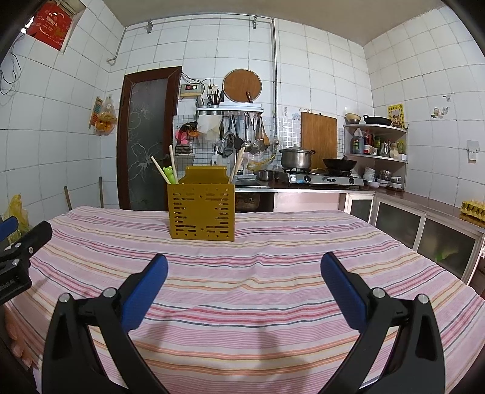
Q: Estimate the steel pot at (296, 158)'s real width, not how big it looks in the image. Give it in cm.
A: 23.5 centimetres, roughly.
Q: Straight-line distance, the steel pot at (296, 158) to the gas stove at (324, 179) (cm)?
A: Roughly 27.1 centimetres.
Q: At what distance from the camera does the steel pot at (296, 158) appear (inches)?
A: Its depth is about 53.1 inches.
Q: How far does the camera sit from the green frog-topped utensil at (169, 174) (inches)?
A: The depth is 15.4 inches.
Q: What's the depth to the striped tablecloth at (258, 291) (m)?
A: It's roughly 0.247 metres from the lens.
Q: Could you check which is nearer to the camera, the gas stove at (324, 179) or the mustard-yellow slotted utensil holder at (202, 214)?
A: The mustard-yellow slotted utensil holder is the nearer one.
